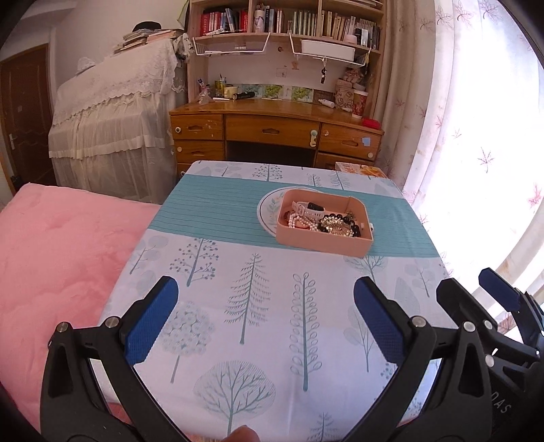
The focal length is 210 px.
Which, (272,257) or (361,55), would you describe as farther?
(361,55)

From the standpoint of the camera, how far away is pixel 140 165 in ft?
3.661

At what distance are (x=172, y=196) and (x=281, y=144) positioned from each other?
707mm

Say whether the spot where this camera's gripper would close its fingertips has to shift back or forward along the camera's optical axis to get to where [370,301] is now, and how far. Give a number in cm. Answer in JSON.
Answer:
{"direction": "back", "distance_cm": 4.4}

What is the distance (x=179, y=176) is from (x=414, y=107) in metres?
1.372

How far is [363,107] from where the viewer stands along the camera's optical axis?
39.66 inches

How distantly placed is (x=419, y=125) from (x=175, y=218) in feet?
3.191

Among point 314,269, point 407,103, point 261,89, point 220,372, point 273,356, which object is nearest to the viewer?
point 220,372

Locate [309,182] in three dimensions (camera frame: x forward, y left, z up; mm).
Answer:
(559, -116, 87)

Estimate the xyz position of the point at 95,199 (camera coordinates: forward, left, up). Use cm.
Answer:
(65.7, 71.7, 6.1)

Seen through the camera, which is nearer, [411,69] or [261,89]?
[411,69]

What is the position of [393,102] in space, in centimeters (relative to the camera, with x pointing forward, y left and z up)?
(82.9, -65.9, 57.8)

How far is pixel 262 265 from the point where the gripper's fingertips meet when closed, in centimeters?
21.8

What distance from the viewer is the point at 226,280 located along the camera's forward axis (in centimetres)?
31.5

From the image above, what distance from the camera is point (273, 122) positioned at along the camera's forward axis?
3.179 ft

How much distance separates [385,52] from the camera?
0.793 m

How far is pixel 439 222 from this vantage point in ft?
1.622

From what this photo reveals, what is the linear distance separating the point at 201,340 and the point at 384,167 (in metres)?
1.125

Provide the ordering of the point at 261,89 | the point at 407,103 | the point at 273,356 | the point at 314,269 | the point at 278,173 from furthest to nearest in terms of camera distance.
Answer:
the point at 261,89
the point at 407,103
the point at 278,173
the point at 314,269
the point at 273,356

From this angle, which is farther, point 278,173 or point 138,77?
point 138,77

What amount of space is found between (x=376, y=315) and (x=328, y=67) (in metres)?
1.543

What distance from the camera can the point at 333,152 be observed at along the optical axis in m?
1.010

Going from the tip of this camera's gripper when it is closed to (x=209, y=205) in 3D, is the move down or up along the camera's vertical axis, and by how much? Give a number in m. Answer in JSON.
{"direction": "up", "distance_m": 0.053}

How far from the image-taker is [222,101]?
3.908 feet

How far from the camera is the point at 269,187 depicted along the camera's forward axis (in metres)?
0.526

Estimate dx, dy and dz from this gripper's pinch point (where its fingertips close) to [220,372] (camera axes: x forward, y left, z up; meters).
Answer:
(0.072, 0.058, -0.163)

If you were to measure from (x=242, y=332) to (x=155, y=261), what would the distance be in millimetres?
199
